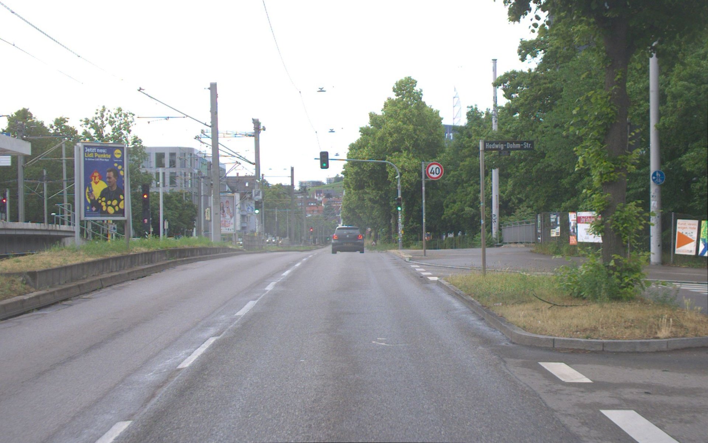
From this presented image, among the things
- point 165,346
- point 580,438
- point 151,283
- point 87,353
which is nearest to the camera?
point 580,438

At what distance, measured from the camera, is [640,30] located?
54.3ft

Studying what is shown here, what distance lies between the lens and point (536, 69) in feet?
164

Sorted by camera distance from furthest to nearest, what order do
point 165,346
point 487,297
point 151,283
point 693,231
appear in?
point 693,231
point 151,283
point 487,297
point 165,346

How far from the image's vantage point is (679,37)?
54.5 feet

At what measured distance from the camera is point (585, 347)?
514 inches

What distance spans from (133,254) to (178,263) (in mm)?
4826

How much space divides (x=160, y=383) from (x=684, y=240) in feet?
93.8

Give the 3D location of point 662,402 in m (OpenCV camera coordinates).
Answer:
(2.37, 1.41, 9.63)

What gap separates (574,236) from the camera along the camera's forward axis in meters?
47.3

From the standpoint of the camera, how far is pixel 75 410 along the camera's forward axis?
31.1 feet

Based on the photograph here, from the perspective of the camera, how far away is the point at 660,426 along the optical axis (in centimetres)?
863

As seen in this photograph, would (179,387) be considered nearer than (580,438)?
No

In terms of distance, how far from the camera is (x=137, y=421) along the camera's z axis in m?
8.84

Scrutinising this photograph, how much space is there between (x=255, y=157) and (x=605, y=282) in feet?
206

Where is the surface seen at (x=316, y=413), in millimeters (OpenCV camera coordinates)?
(-254, 1413, 9152)

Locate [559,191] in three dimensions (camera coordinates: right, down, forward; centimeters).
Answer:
(779, -97, 4738)

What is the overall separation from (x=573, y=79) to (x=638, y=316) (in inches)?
1074

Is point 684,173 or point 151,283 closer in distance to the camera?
point 151,283

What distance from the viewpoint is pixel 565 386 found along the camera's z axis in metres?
10.4

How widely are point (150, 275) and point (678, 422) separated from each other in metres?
21.3

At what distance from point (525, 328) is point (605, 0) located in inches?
190

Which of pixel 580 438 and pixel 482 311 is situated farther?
pixel 482 311
